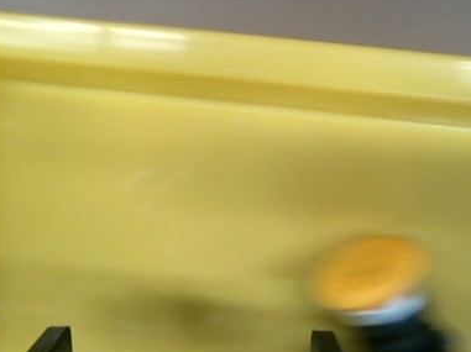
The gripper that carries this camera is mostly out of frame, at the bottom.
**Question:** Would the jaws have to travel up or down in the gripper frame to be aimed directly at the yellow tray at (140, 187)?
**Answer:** up

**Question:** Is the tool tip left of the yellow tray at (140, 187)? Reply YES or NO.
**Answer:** NO

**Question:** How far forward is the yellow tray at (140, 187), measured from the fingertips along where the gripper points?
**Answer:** 40 mm

